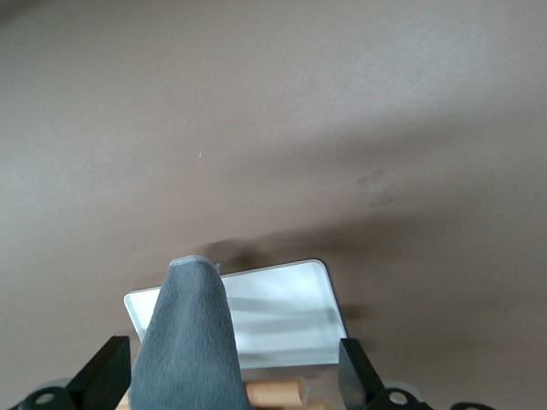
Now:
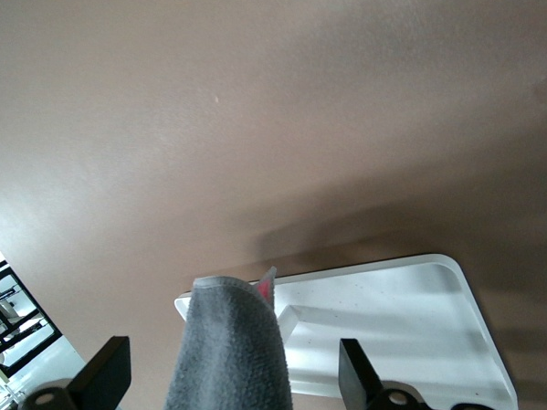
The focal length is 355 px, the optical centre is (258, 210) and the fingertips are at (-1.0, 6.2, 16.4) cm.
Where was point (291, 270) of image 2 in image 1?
[227, 270]
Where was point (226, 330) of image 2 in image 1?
[197, 284]
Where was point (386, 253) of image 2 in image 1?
[287, 259]
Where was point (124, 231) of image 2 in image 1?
[91, 237]
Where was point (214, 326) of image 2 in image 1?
[186, 285]
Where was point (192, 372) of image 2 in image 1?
[168, 313]
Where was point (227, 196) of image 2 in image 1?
[191, 217]
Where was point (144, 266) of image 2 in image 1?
[101, 267]
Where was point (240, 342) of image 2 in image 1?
[207, 288]
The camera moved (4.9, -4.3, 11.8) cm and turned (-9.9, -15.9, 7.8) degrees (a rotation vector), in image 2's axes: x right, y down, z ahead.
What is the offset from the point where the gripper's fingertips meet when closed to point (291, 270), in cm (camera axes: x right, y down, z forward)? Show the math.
In image 1: (227, 270)
Lens distortion: small
With the camera's turn undone = (227, 270) rotated by (9.9, 15.9, -7.8) degrees = (330, 205)
Shift in y = 205 − 270 = -65 px
Pixels from centre = 205 − 210 = -5 px
Depth = (focal length × move down − pixels from centre × move ahead) / shift = (355 × (-4.3) − (-5) × 11.8) / (-65) = (-1526.5 − (-59)) / (-65) = -1467.5 / (-65) = 22.6 cm
Right of the camera = (x − centre x) × depth / focal length = (291 − 258) × 22.6 / 355 = 2.1 cm
Down from the camera = (y − centre y) × depth / focal length = (270 − 210) × 22.6 / 355 = 3.8 cm
From the fingertips = (right, down, depth) − fingertips = (2.1, 3.8, 22.6) − (-1.0, 6.2, 16.4) = (3.1, -2.4, 6.2) cm
Between the fingers? no
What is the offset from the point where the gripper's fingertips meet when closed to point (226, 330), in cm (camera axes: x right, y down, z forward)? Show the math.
In image 1: (197, 284)
Lens distortion: small
With the camera's turn undone = (197, 284) rotated by (9.9, 15.9, -7.8) degrees = (303, 222)
Shift in y = 222 − 330 = -108 px
Pixels from centre = 222 − 210 = 12 px
Depth = (focal length × move down − pixels from centre × move ahead) / shift = (355 × (-4.3) − 12 × 11.8) / (-108) = (-1526.5 − 141.6) / (-108) = -1668.1 / (-108) = 15.4 cm
Right of the camera = (x − centre x) × depth / focal length = (226 − 258) × 15.4 / 355 = -1.4 cm
Down from the camera = (y − centre y) × depth / focal length = (330 − 210) × 15.4 / 355 = 5.2 cm
From the fingertips = (right, down, depth) − fingertips = (-1.4, 5.2, 15.4) − (-1.0, 6.2, 16.4) = (-0.4, -1.0, -1.0) cm
Between the fingers? maybe
